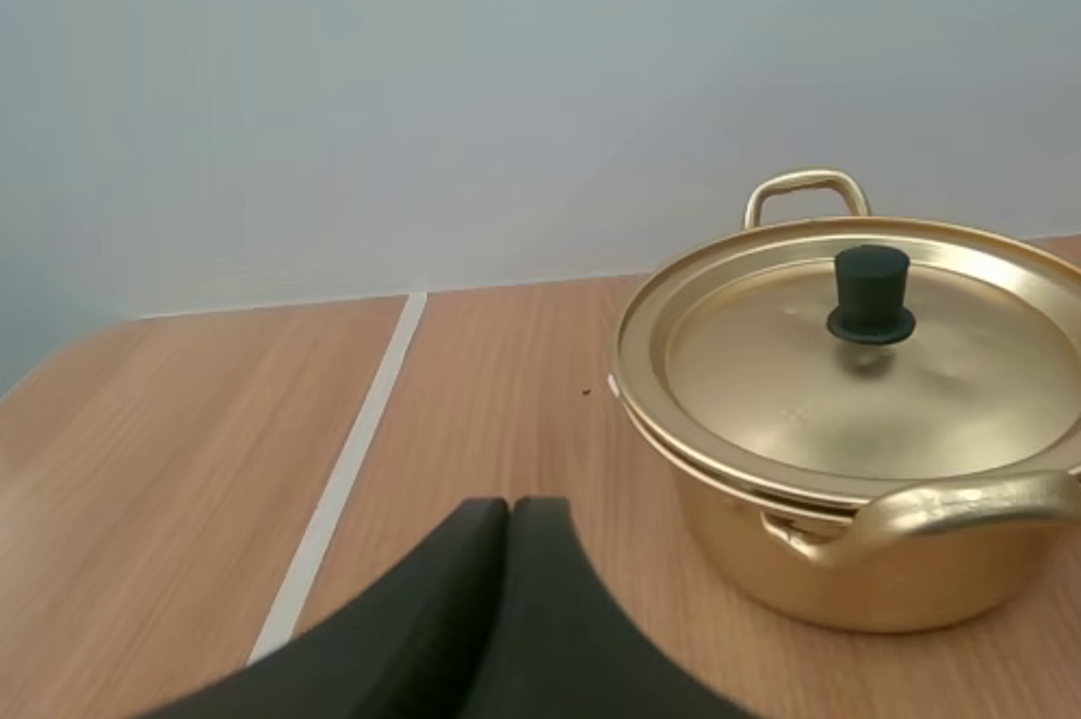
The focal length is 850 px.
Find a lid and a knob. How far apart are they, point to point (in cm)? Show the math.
Lid: at (848, 360), depth ≈ 26.5 cm
Knob: at (871, 273), depth ≈ 26.2 cm
Gap in the image plane ≈ 2.8 cm
Depth gap = 26.5 - 26.2 = 0.3 cm
Total distance = √(gap in the image plane² + depth gap²) = √(2.8² + 0.3²) = 2.8 cm
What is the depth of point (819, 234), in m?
0.337
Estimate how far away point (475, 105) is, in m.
0.440
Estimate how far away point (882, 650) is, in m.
0.261
